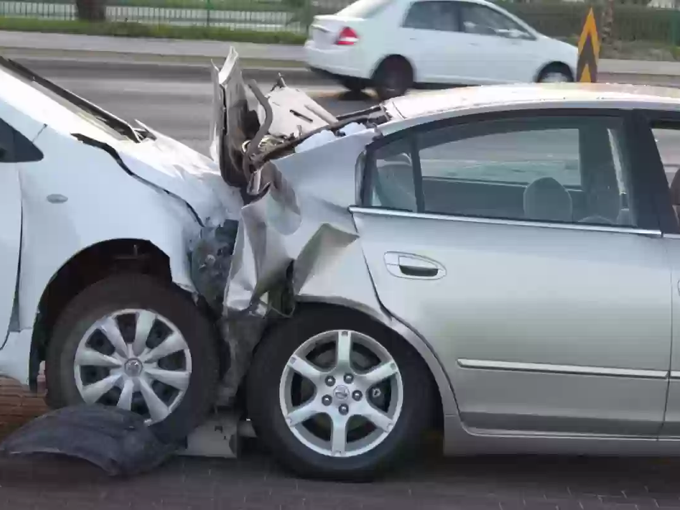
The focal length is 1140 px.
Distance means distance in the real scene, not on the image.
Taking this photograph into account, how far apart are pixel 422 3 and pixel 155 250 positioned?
50.6ft

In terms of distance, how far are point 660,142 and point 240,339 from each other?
6.14 ft

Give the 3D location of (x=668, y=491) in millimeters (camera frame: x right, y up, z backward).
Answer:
(1333, -959, -4631)

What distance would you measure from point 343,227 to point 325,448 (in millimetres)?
869

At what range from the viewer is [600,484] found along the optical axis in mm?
4683

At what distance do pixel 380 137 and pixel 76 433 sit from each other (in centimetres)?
165

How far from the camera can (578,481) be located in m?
4.70

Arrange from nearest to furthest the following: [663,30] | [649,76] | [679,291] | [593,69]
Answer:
[679,291] → [593,69] → [649,76] → [663,30]

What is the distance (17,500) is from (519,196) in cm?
226

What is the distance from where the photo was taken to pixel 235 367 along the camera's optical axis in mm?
4515

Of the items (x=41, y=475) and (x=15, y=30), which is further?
(x=15, y=30)

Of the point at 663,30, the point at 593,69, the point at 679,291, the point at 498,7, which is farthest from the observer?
the point at 663,30

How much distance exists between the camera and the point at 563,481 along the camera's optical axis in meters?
4.69

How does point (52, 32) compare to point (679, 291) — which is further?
point (52, 32)

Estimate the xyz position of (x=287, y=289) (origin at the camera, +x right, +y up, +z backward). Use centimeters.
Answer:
(-20, -13, -435)

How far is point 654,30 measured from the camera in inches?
1277

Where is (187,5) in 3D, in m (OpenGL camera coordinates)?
(-4.02, 6.59, -29.99)

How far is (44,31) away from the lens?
26.7 meters

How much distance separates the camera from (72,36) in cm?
2622

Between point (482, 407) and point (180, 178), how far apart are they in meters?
1.57

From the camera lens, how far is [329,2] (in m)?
30.9

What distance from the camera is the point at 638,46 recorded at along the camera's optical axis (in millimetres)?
30898
